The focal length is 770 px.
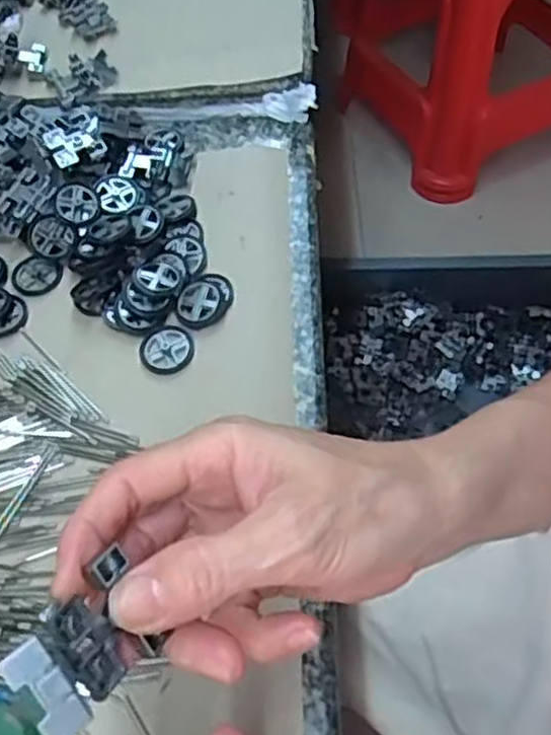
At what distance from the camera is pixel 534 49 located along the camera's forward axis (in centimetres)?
149.0

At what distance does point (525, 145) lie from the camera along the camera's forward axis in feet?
4.488

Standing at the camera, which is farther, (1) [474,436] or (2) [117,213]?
(2) [117,213]

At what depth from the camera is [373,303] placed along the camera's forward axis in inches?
41.15

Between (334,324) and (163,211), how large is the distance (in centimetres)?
61.2

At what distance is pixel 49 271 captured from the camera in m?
0.433

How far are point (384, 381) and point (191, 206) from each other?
24.07 inches

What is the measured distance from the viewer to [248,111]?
1.633 ft

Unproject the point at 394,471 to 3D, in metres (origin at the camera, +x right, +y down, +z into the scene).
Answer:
(0.039, 0.033, 0.264)

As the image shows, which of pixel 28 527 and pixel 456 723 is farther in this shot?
pixel 456 723

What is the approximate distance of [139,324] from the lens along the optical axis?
0.405 m

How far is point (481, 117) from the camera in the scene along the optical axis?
4.243ft

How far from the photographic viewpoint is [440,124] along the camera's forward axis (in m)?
1.297

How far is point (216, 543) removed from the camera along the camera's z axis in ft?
0.796

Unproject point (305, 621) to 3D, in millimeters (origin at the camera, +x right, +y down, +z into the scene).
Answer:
(9, 80, 262)

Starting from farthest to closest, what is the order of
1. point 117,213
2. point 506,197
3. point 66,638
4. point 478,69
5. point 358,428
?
point 506,197 > point 478,69 > point 358,428 > point 117,213 > point 66,638

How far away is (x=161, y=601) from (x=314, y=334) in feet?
0.640

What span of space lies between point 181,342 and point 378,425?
0.625 metres

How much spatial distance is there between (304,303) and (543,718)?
269 mm

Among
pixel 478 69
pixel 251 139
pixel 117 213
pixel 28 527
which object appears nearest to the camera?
pixel 28 527

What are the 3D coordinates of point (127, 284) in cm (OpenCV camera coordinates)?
(-7.9, -4.5, 40.6)

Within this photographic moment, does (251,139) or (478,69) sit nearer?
(251,139)

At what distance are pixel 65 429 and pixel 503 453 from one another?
0.673 ft
